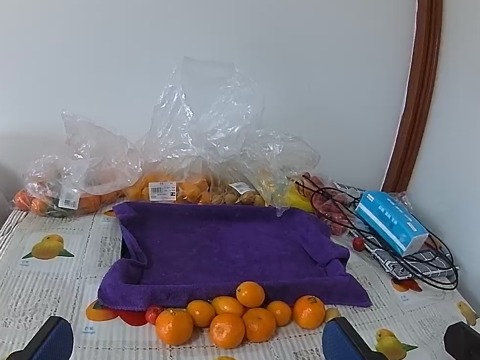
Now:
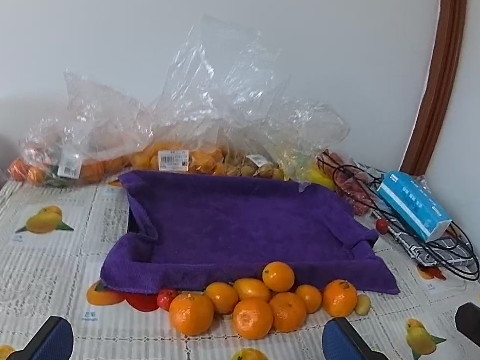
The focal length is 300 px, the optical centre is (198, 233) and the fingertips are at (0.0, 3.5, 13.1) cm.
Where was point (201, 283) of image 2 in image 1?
[183, 301]
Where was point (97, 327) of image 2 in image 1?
[95, 339]
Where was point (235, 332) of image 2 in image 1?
[212, 342]
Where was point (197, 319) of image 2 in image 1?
[178, 331]
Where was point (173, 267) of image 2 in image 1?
[159, 287]
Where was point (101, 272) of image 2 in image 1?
[98, 293]
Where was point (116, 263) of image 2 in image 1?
[110, 285]
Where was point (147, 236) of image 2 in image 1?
[138, 261]
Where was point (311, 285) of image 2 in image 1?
[282, 301]
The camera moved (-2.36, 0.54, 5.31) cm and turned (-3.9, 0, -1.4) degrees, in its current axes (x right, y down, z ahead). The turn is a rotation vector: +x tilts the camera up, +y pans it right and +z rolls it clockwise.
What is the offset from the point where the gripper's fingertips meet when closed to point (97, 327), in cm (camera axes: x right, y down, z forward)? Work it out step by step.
Same point in image 1: (95, 339)
Lens distortion: too large to triangulate
Estimated depth ~ 27.7 cm
Right of the camera ~ -10.1 cm
Down from the camera ~ 9.4 cm
From the fingertips = (right, down, depth) - fingertips = (-10.1, 9.4, 27.7) - (0.0, 3.5, 13.1) = (-10.1, 5.9, 14.6) cm
Between the fingers? no
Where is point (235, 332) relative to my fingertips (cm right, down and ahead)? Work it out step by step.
Same point in image 1: (212, 342)
Lens distortion: small
With the camera's turn undone = (212, 342) rotated by (3.9, 0, 1.4) degrees = (209, 320)
Parallax in x = 209 - 235 = -26 px
Pixels from centre = 209 - 198 = 11 px
Depth = (focal length * move right - pixels from centre * move ahead) / parallax = (300 * (-2.36) - 11 * 5.31) / (-26) = (-708 - 58.41) / (-26) = -766.41 / (-26) = 29.5 cm
Right of the camera ~ 3.8 cm
Down from the camera ~ 10.2 cm
From the fingertips = (right, down, depth) - fingertips = (3.8, 10.2, 29.5) - (0.0, 3.5, 13.1) = (3.8, 6.7, 16.4) cm
Between the fingers? no
